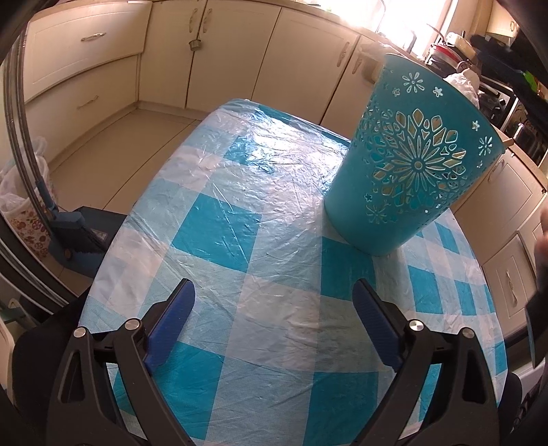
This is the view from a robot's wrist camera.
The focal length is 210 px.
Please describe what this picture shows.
The picture shows a table covered with a blue-and-white checked cloth, on which stands a teal container decorated with flower patterns, with pale cupboards behind it and dark gripper fingers in the foreground.

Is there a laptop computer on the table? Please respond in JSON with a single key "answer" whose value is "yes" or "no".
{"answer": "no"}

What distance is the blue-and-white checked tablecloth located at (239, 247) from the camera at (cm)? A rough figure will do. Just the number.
15

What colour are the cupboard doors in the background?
Cream or off-white

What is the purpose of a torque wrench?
A torque wrench is used to tighten a fastener to a specified torque.

